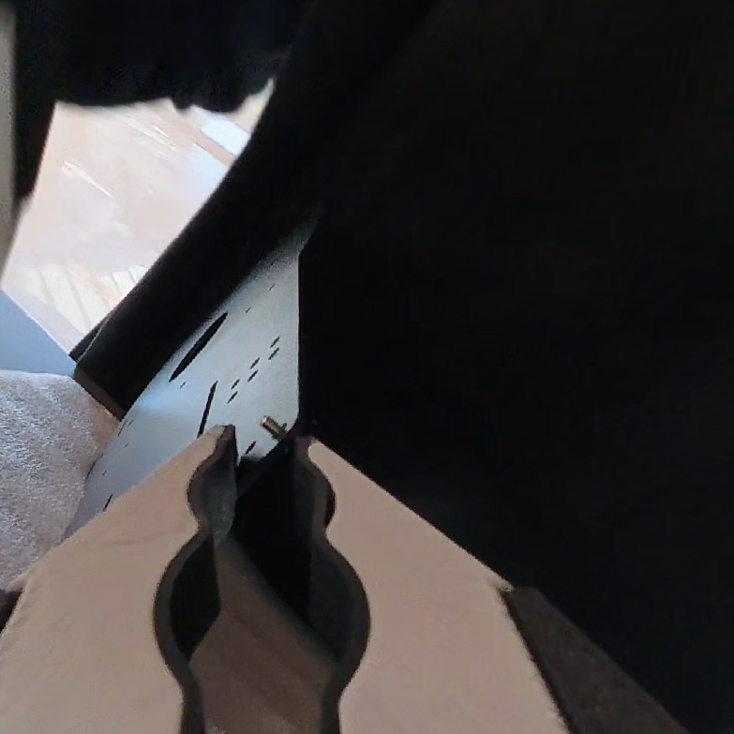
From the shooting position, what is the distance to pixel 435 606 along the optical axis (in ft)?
0.29

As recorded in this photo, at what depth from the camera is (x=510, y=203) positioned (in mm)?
301

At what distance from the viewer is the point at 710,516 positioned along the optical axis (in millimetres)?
257

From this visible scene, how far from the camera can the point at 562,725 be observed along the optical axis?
74 millimetres

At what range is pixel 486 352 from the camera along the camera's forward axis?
30.5 cm

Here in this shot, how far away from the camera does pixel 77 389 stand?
0.42 m

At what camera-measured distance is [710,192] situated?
264 mm

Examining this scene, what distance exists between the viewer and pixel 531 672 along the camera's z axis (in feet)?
0.27
